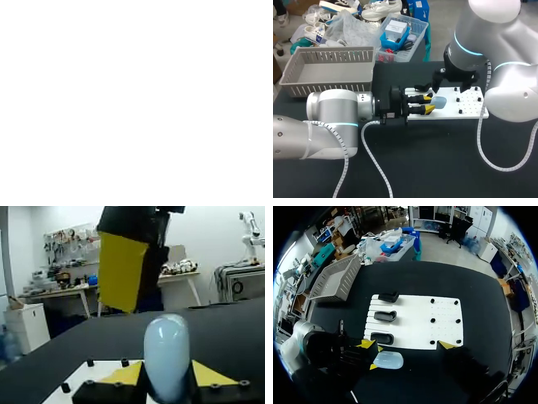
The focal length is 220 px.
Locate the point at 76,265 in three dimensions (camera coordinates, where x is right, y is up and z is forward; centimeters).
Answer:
(-91.8, 61.6, 339.5)

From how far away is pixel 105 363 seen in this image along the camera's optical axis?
34.8cm

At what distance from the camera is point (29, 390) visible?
29.4cm

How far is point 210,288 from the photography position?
2.855m

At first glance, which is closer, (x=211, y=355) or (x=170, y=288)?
(x=211, y=355)

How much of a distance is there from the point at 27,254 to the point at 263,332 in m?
3.926

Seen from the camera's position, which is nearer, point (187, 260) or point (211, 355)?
point (211, 355)

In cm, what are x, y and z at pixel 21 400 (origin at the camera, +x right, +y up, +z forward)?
(-16.4, -13.9, 26.4)

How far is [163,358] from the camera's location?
0.351 feet

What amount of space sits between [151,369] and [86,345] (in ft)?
1.269

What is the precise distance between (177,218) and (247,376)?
117.24 inches

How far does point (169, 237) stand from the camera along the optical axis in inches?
115.60

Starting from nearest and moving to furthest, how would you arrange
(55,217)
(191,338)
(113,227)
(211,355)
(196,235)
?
(113,227) → (211,355) → (191,338) → (196,235) → (55,217)

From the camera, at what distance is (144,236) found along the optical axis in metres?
0.088

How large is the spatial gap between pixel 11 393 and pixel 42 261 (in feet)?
12.308

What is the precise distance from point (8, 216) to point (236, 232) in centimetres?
362.2

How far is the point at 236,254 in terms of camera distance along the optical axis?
2676 mm

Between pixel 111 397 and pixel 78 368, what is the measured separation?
280 millimetres

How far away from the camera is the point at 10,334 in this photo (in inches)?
95.37

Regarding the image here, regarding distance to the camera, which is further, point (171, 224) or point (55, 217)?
point (55, 217)

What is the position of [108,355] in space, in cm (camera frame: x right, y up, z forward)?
(-4.7, -9.6, 40.2)

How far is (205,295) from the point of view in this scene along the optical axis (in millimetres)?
2893

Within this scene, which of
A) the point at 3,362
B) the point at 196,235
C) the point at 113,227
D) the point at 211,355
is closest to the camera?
the point at 113,227
